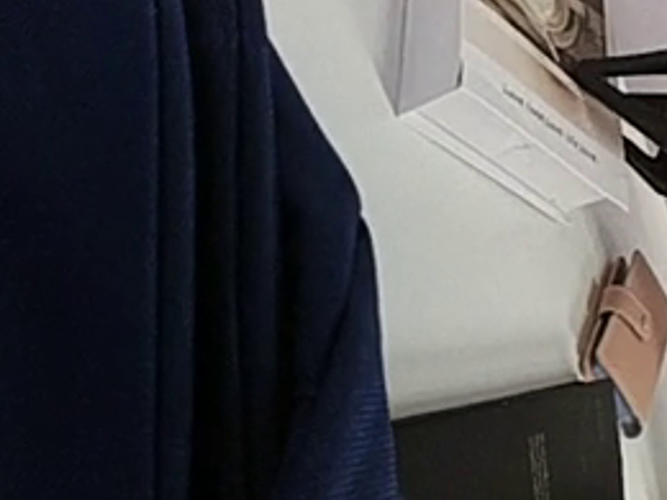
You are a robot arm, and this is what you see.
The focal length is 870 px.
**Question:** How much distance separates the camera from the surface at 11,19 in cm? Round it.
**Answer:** 12cm

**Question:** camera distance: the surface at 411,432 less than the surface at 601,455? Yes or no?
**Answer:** yes

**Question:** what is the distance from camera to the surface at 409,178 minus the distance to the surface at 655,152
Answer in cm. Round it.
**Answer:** -11cm

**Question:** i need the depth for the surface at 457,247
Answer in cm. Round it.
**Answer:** 46cm

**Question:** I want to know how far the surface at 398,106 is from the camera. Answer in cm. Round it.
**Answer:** 45cm

